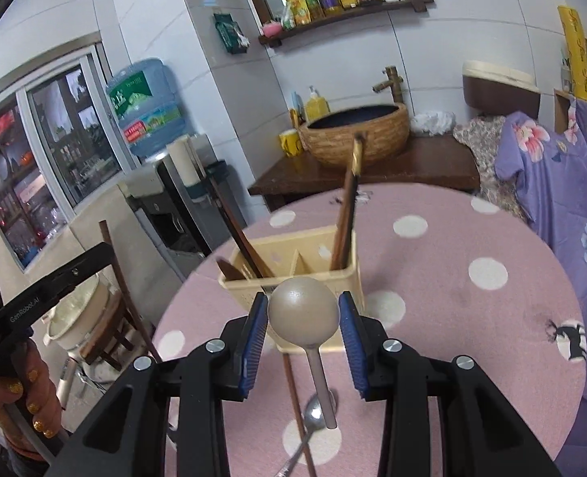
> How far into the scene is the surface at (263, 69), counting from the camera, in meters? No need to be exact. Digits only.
0.94
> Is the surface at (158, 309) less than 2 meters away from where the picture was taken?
Yes.
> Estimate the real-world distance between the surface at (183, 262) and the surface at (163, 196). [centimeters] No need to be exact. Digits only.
38
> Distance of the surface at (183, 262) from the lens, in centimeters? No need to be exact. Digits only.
110
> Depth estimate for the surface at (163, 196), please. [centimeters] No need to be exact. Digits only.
83
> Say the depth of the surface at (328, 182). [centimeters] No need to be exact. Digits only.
74
